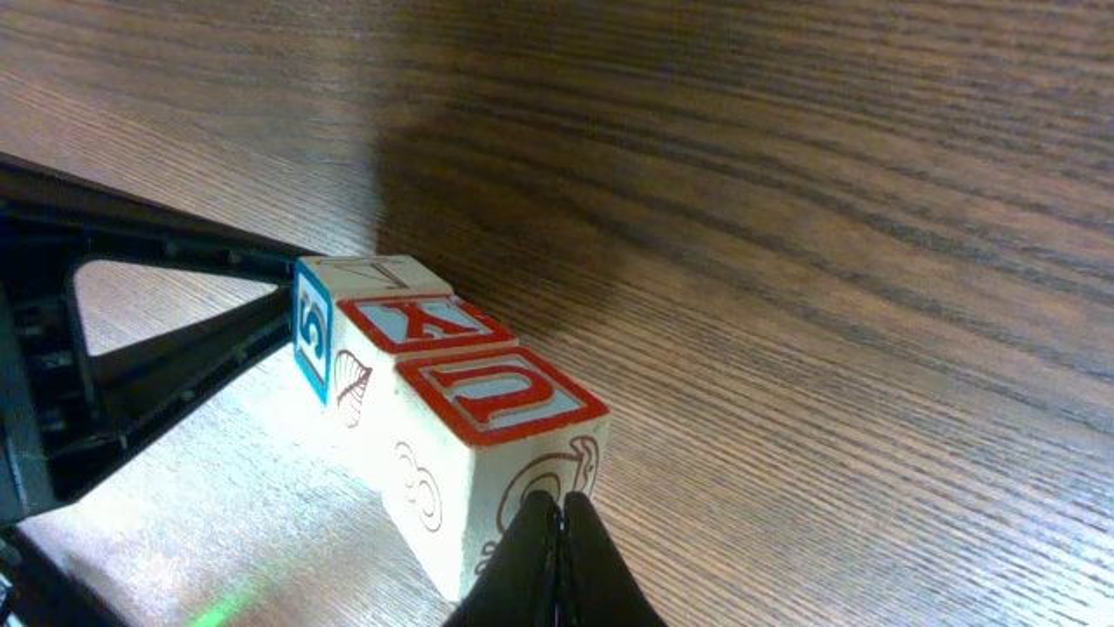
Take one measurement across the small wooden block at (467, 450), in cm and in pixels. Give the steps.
Actual size ~ 4.3 cm
Edge pixels: (390, 513), (562, 374)
Size in the image = sqrt((562 - 390)**2 + (513 - 374)**2) = 221 px
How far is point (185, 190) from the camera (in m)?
0.21
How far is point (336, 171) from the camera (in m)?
0.17
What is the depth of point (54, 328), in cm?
10.8
